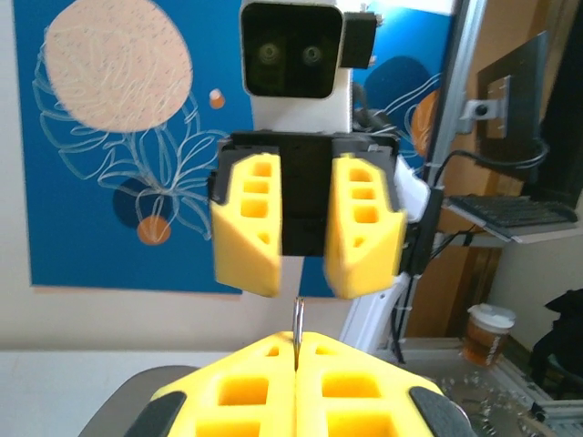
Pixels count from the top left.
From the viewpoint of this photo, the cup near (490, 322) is 81.4 cm away.
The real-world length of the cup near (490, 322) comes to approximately 14.5 cm.
